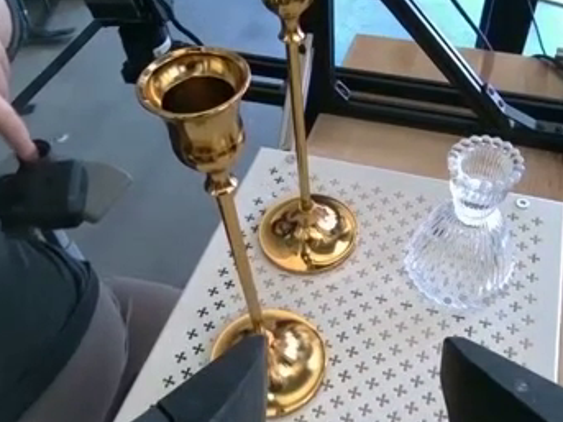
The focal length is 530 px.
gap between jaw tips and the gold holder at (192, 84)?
103 mm

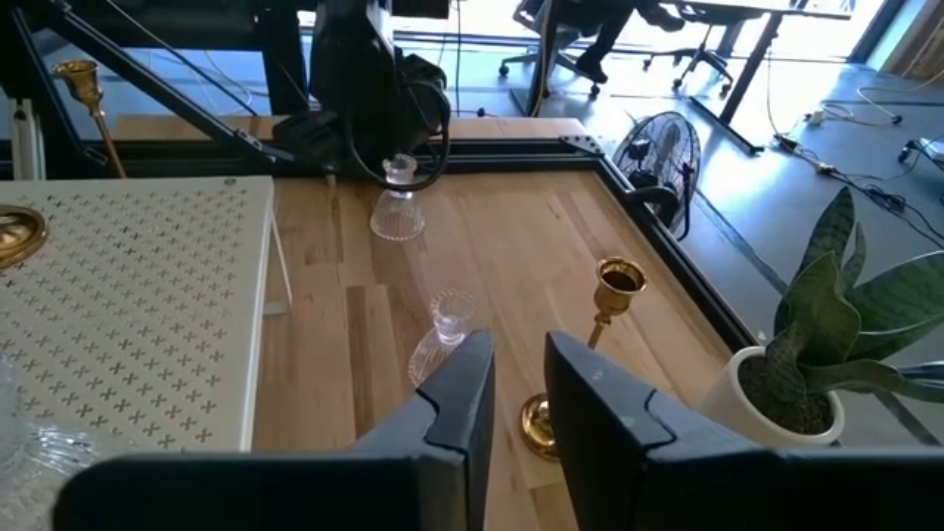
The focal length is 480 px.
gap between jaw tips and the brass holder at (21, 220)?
383 mm

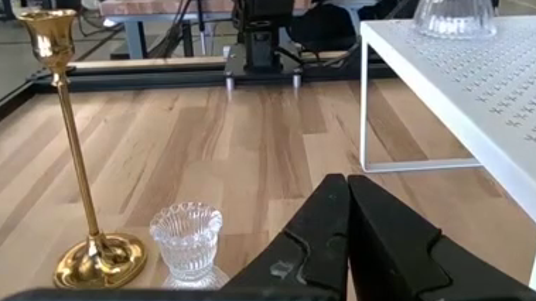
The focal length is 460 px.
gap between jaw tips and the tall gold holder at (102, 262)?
295 mm

